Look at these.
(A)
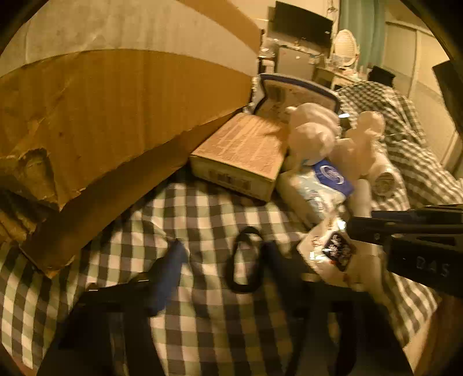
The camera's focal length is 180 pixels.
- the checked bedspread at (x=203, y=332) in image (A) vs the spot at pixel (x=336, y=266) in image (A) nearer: the checked bedspread at (x=203, y=332) in image (A)
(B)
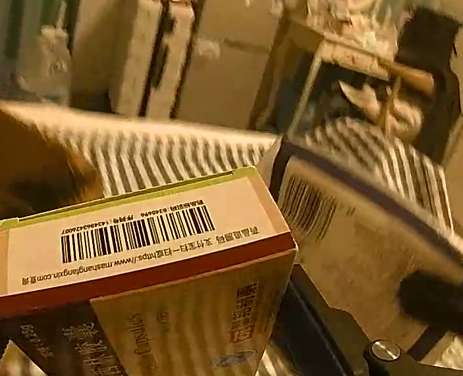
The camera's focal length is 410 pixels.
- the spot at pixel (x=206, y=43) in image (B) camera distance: 68.9 inches
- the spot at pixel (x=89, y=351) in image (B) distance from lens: 3.6 inches
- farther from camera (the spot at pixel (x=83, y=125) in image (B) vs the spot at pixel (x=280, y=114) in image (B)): the spot at pixel (x=280, y=114) in image (B)
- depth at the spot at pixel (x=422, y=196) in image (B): 21.1 inches
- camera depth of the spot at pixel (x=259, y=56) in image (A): 48.3 inches
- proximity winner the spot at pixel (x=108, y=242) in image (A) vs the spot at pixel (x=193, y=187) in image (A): the spot at pixel (x=108, y=242) in image (A)
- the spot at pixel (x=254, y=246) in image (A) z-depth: 4.7 inches
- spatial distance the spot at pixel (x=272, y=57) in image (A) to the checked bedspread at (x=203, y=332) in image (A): 73.0 inches
